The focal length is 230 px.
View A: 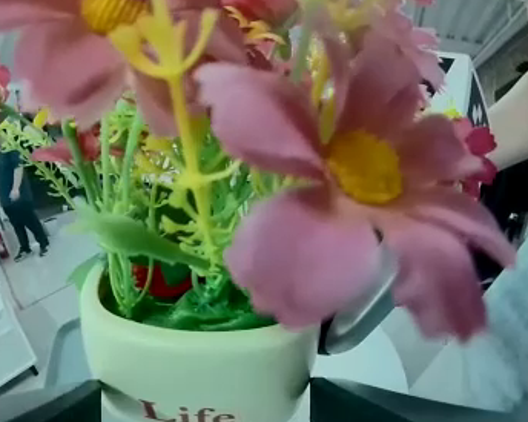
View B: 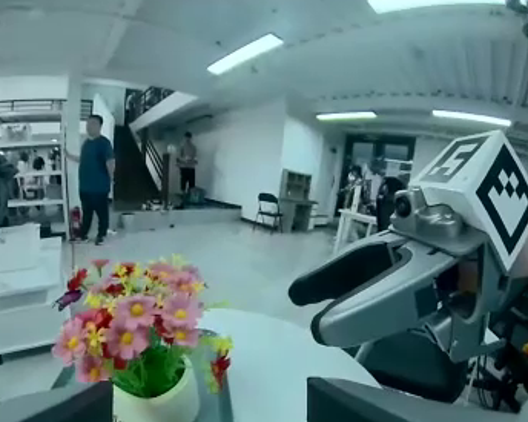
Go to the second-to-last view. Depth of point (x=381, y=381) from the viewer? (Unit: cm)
About 22.4 cm.
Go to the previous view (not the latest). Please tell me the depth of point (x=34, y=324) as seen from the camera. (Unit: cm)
About 98.3 cm.
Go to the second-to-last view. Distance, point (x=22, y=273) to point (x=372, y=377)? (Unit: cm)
About 310.6 cm.
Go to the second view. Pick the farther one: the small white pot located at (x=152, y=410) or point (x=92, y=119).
Point (x=92, y=119).
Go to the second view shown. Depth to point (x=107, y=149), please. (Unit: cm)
About 256.4 cm.
